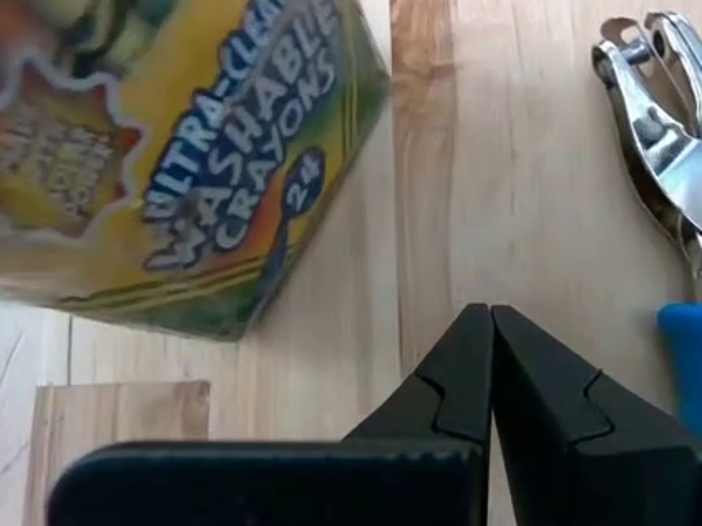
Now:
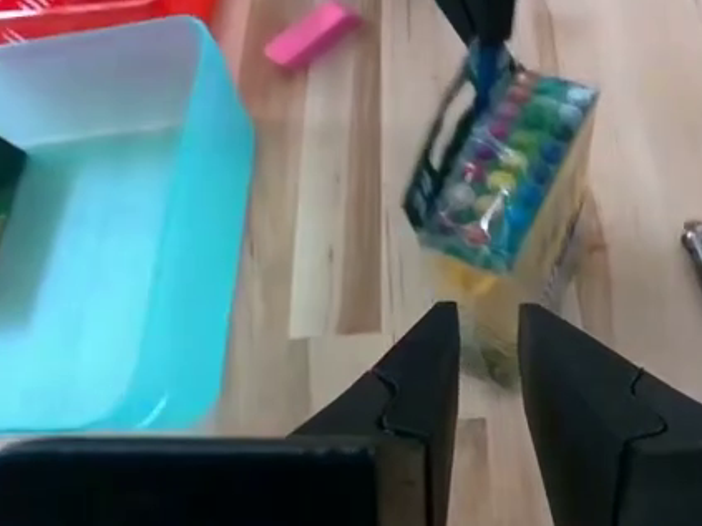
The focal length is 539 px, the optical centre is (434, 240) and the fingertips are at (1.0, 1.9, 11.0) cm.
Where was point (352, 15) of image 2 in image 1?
out of view
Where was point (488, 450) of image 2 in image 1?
[210, 421]
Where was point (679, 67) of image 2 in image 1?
out of view
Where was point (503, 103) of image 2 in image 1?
out of view
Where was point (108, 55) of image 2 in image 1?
out of view
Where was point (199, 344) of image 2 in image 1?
out of view
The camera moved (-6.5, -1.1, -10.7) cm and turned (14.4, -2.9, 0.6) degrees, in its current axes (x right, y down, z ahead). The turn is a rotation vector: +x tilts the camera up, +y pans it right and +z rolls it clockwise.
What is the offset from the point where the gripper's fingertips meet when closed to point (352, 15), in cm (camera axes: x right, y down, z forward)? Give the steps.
Same point in image 1: out of view, so can't triangulate
Estimated depth ≈ 31.5 cm
Right of the camera = (x - centre x) × depth / focal length = (352 - 434) × 31.5 / 539 = -4.8 cm
Down from the camera = (y - centre y) × depth / focal length = (15 - 240) × 31.5 / 539 = -13.1 cm
Offset = (right, down, depth) - fingertips = (-4.8, -13.1, 31.5) - (1.0, 1.9, 11.0) = (-5.8, -15.0, 20.5) cm
Would closing now pinch that exact spot? no
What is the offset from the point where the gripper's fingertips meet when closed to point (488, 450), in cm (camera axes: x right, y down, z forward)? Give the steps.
Same point in image 1: (210, 421)
Lens distortion: small
Corrected for the turn = (210, 421) rotated by (-14.4, 2.9, -0.6) degrees = (218, 586)
Disparity in x = 218 - 488 = -270 px
Pixels from centre = 218 - 434 = -216 px
Depth = (focal length × move right - pixels from centre × move ahead) / disparity = (539 × (-6.5) - (-216) × (-10.7)) / (-270) = (-3503.5 - 2311.2) / (-270) = -5814.7 / (-270) = 21.5 cm
Right of the camera = (x - centre x) × depth / focal length = (488 - 434) × 21.5 / 539 = 2.2 cm
Down from the camera = (y - centre y) × depth / focal length = (450 - 240) × 21.5 / 539 = 8.4 cm
Offset = (right, down, depth) - fingertips = (2.2, 8.4, 21.5) - (1.0, 1.9, 11.0) = (1.2, 6.5, 10.5) cm
Would closing now pinch that exact spot? no
